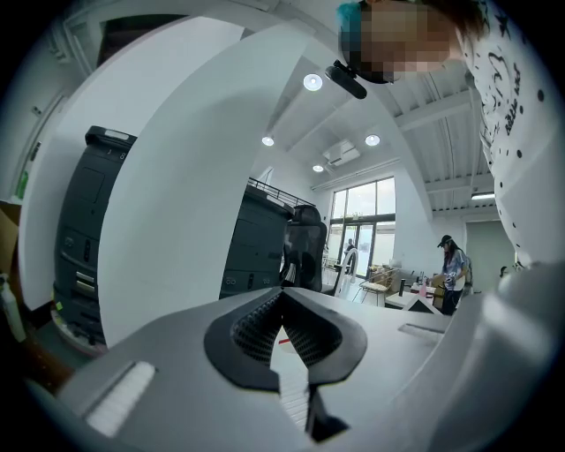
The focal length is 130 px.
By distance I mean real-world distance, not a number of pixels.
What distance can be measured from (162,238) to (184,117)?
19.8cm

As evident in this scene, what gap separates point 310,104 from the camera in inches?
145.70

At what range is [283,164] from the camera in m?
6.625

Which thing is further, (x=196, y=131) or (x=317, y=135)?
(x=317, y=135)

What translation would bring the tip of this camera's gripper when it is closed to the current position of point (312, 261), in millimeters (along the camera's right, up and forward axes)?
(235, -264, 913)

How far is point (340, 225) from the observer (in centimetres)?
629.1

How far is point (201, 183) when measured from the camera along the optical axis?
0.582 ft

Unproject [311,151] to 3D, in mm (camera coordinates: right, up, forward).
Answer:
(1399, 3462, 5981)

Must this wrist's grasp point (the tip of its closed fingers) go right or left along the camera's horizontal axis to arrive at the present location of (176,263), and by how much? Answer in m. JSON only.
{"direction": "left", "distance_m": 0.160}

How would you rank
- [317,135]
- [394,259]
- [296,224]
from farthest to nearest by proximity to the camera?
[317,135]
[394,259]
[296,224]

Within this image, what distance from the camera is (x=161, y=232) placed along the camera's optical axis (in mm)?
148

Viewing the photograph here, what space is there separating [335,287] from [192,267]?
114.4 cm

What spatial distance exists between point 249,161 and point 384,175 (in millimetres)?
6386

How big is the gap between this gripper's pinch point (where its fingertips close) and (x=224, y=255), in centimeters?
12.8

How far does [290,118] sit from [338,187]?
4195 millimetres

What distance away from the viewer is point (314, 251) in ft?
3.333

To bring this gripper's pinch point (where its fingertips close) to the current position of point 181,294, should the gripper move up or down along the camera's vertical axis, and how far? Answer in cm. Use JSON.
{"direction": "down", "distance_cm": 5.5}

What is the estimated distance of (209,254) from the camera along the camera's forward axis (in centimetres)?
18.2

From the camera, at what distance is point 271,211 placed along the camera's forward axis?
0.765 metres

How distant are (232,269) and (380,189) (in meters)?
6.347

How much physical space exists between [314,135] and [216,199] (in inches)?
244.00

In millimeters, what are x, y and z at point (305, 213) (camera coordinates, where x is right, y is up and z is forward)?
(191, 76, 1120)

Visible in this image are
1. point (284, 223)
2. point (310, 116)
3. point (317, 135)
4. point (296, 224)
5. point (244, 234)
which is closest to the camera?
point (244, 234)

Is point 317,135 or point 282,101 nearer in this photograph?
point 282,101

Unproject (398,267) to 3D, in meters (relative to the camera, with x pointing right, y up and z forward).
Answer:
(3.682, -1.433, 3.313)

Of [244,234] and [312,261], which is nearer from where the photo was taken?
[244,234]

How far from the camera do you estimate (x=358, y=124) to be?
3815mm
